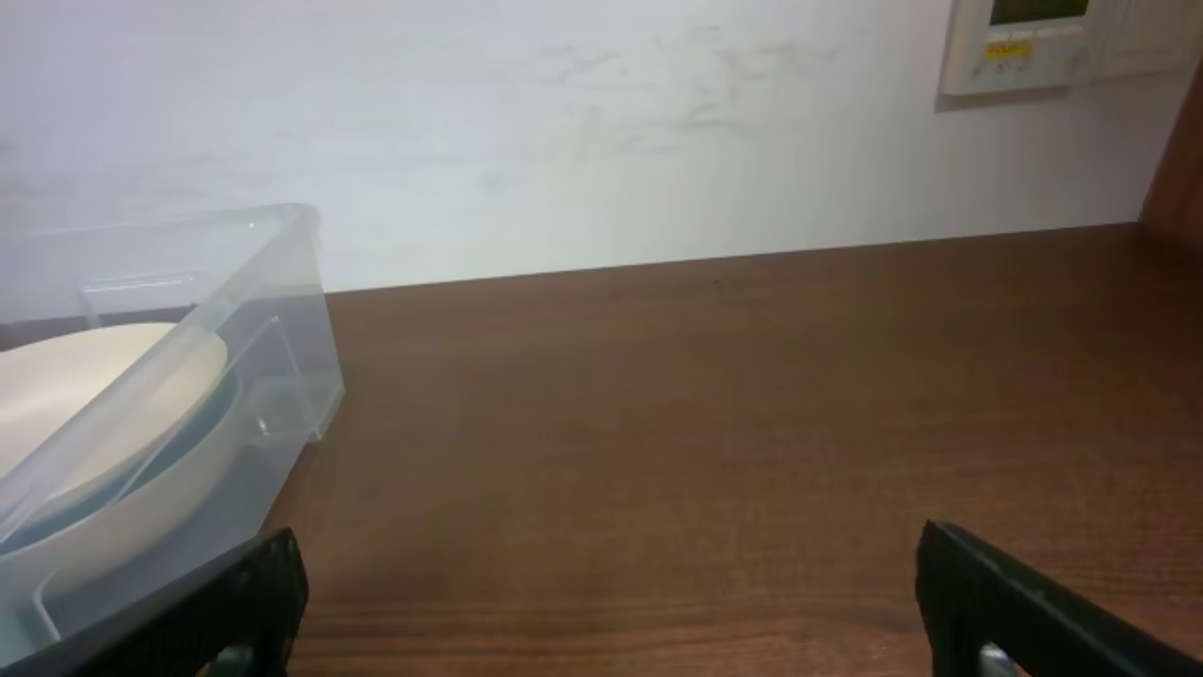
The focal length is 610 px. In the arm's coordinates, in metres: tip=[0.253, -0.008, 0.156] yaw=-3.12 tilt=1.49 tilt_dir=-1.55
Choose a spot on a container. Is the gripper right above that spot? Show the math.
Container: at (273, 401)
Spot straight below the gripper: below the image
Error right in the image ≈ -0.199 m
Error up in the image ≈ 0.224 m
Image right, in the arm's axes = (cos(yaw), sin(yaw)) = (cos(-3.12), sin(-3.12)) = (-1.000, -0.022)
Image up, in the arm's axes = (-sin(yaw), cos(yaw)) = (0.022, -1.000)
Move = error right · image right + error up · image up = -0.199 · (-1.000, -0.022) + 0.224 · (0.022, -1.000) = (0.204, -0.220) m
Goal = tip + move = (0.253, -0.008) + (0.204, -0.220) = (0.457, -0.228) m
Distance to move = √(0.204² + (-0.220)²) = 0.300 m
Lined up (within 0.02 m)? 0.300 ≥ 0.02, so no
